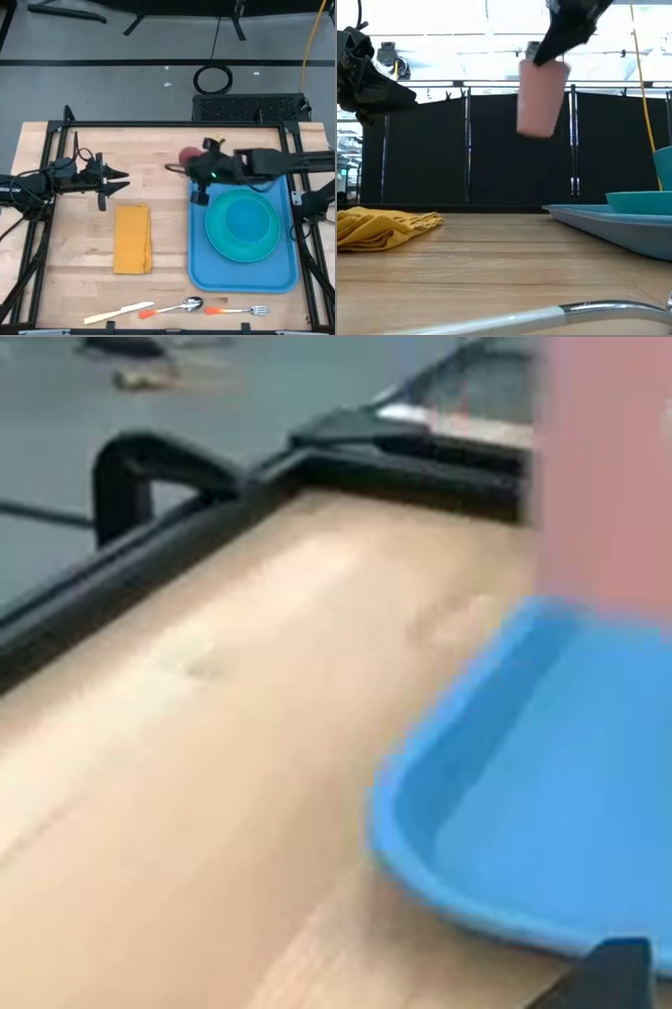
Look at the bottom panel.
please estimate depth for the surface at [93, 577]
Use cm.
59.5 cm
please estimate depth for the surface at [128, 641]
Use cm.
58.2 cm
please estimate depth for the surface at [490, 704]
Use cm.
49.4 cm
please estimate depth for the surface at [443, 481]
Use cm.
73.7 cm
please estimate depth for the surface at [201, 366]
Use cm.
421.5 cm
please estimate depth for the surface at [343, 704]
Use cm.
53.0 cm
